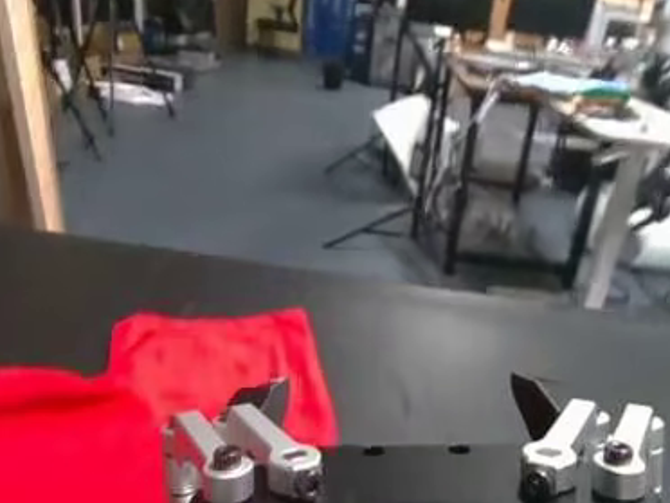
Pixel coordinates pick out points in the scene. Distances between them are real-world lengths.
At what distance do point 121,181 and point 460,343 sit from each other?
2.861 meters

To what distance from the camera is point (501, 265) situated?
7.924 feet

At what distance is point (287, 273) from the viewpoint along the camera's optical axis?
0.560 meters

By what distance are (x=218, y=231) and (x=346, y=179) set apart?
999 mm

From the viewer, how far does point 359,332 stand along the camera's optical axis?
0.479 m

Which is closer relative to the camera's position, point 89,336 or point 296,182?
point 89,336

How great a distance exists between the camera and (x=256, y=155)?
11.886ft

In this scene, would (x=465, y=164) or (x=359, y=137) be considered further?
(x=359, y=137)

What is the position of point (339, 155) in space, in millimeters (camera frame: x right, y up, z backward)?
(33, 603, -3760)

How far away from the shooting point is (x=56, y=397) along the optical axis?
1.174 ft

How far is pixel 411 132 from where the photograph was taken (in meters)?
3.178

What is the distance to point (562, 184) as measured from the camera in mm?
3540

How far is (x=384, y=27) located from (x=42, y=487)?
20.393 ft

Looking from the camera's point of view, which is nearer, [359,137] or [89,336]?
[89,336]

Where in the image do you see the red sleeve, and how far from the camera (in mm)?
(218,359), 421 mm

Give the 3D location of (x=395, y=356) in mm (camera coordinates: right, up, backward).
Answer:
(47, -80, -452)

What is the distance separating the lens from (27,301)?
48.7 centimetres

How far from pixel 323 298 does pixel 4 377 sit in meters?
0.245
